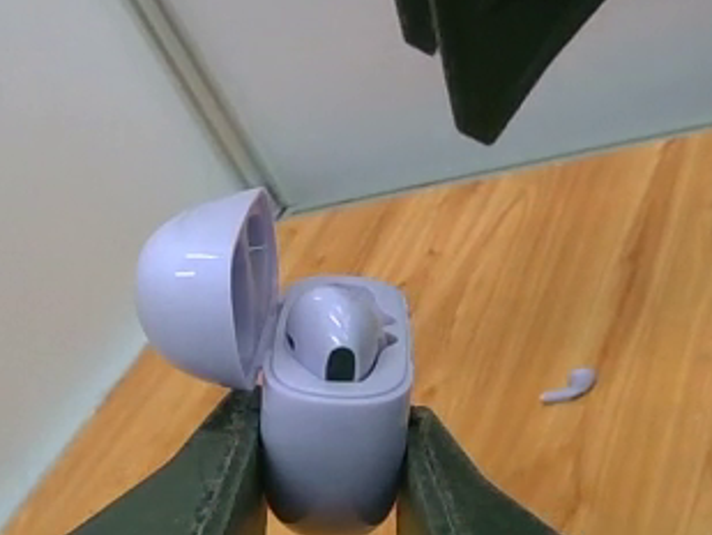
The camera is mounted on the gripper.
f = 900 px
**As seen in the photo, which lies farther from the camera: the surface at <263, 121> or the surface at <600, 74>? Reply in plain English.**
Probably the surface at <263, 121>.

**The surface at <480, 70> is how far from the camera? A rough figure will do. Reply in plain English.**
About 24 centimetres from the camera.

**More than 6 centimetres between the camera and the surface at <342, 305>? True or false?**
True.

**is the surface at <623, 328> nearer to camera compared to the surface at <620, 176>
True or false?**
True.

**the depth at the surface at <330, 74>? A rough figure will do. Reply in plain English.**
90 centimetres or so.

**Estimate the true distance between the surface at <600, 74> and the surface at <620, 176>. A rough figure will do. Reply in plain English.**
Roughly 15 centimetres in a straight line.

